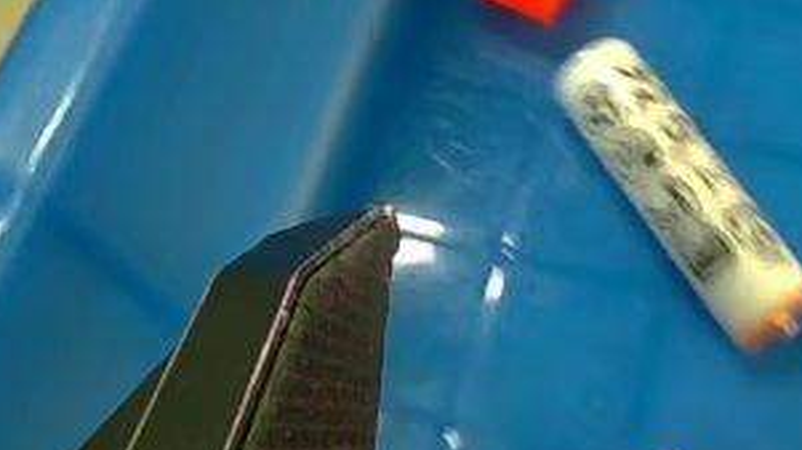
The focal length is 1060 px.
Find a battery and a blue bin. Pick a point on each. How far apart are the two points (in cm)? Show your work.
Battery: pixel (718, 235), depth ≈ 14.8 cm
Blue bin: pixel (54, 262), depth ≈ 10.1 cm
Difference in the image plane ≈ 7.2 cm
Depth difference = 14.8 − 10.1 = 4.7 cm
Total distance = √(difference in the image plane² + depth difference²) = √(7.2² + 4.7²) = 8.6 cm
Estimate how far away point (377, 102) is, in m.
0.170
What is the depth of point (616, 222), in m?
0.161
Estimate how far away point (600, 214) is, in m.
0.161
